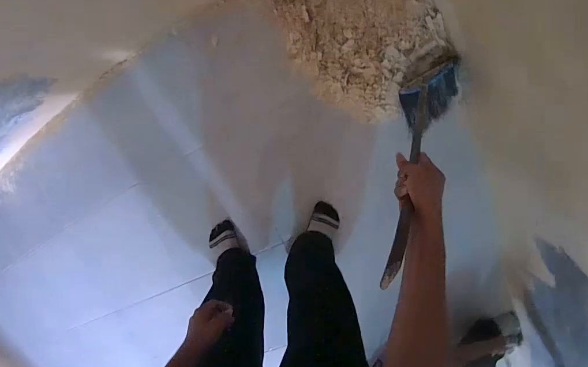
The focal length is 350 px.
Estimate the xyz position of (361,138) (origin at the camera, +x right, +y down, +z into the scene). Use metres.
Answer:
(0.212, -0.144, 1.089)

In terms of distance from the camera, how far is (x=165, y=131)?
1153mm

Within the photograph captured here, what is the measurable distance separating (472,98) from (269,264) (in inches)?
33.66

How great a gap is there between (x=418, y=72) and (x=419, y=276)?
29.22 inches

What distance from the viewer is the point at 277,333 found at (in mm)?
917

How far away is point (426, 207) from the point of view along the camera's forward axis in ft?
1.530

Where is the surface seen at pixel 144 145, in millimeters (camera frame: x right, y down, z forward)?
(-524, -136, 1160)

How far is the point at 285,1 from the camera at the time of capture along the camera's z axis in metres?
0.968

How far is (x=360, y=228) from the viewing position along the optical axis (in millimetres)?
1151

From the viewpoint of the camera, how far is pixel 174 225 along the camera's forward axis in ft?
3.945

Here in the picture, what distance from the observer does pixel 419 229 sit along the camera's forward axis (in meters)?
0.455

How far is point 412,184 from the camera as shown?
484 millimetres

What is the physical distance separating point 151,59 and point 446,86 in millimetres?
962

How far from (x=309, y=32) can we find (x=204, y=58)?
33.7 centimetres

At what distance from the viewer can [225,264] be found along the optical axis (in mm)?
1197

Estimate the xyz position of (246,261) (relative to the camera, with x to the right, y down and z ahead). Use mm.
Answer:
(-165, 264, 1177)

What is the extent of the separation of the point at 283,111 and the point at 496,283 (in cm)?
105.4

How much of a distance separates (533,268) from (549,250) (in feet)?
0.568
